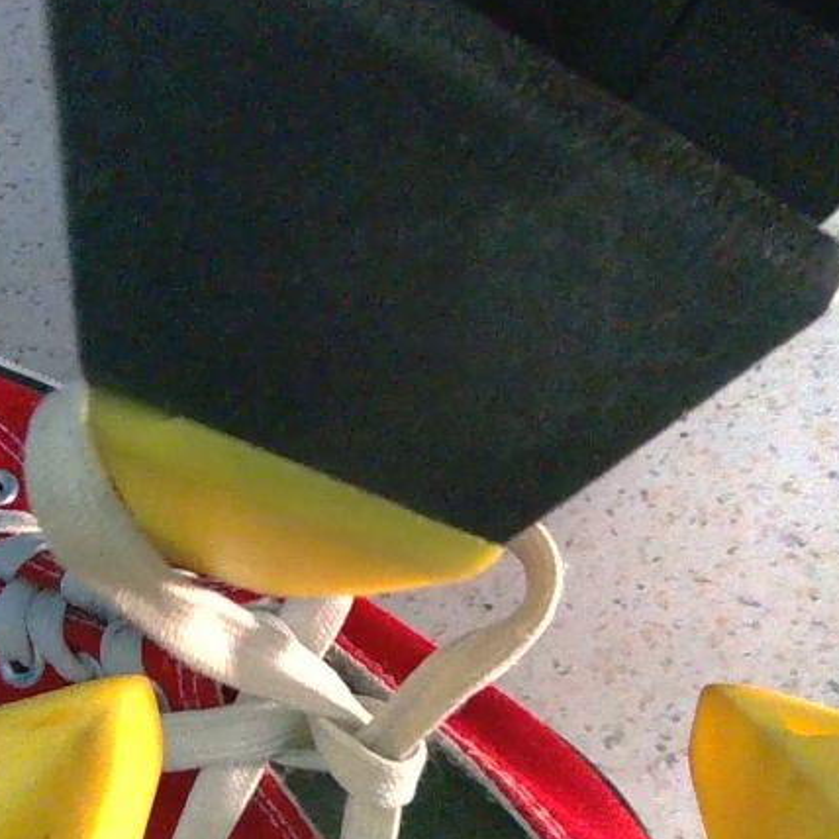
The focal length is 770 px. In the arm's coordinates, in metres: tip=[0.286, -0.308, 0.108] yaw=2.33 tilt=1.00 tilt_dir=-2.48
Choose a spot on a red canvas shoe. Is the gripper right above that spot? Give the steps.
Red canvas shoe: at (367, 781)
Going straight down, the gripper lands at: (407, 746)
Offset right in the picture ≈ -0.006 m
Offset up in the picture ≈ -0.004 m
Picture right, in the arm's axes = (cos(yaw), sin(yaw)) = (cos(2.33), sin(2.33)) = (-0.688, 0.725)
Picture up, in the arm's axes = (-sin(yaw), cos(yaw)) = (-0.725, -0.688)
Move = offset right × picture right + offset up × picture up = -0.006 × (-0.688, 0.725) + (-0.004) × (-0.725, -0.688) = (0.007, -0.002) m
Target = tip + move = (0.286, -0.308) + (0.007, -0.002) = (0.293, -0.310) m
Length of the move = √(0.007² + (-0.002)²) = 0.007 m
Lined up (within 0.02 m)? 0.007 < 0.02, so yes
